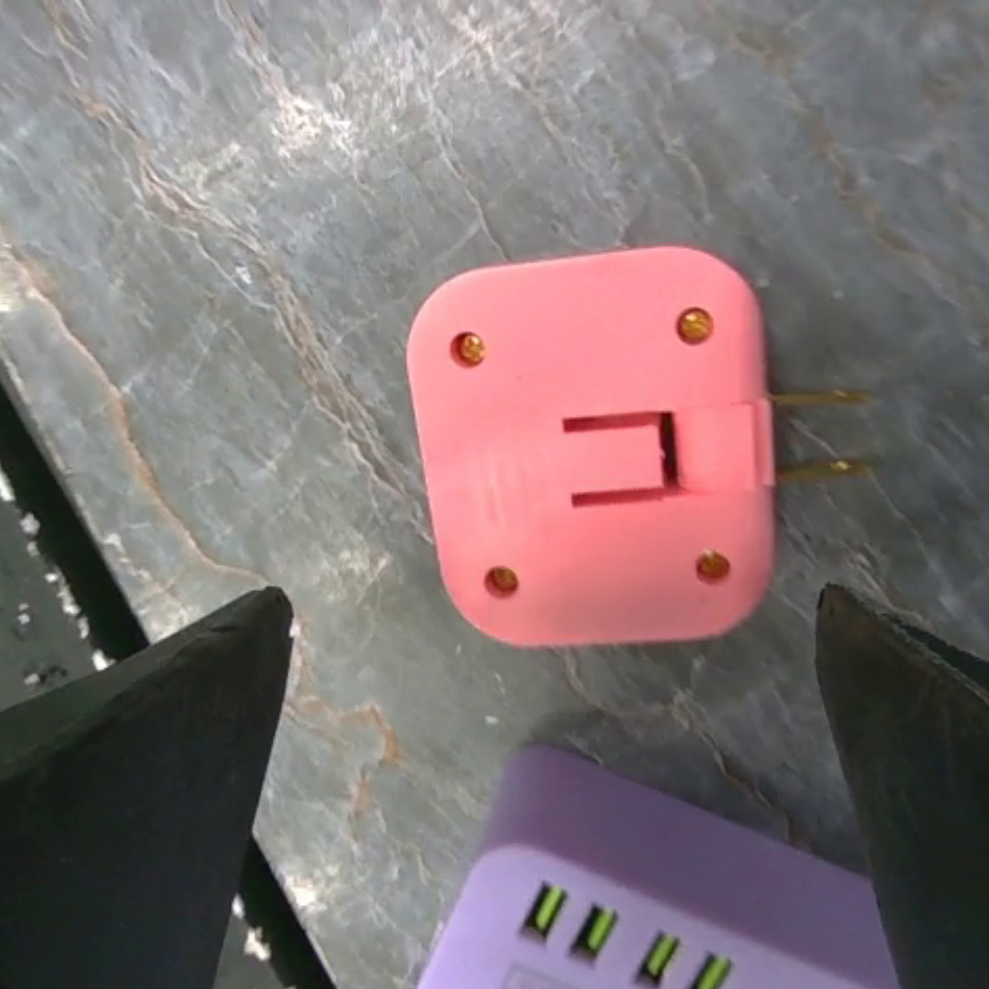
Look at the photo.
From the fingertips, the distance to the small pink charger near (591,401) comes to 3 centimetres.
The lateral correction needed for the plug near (633,902) is to the right.
The distance between the camera and the plug near (633,902) comes out to 15 centimetres.
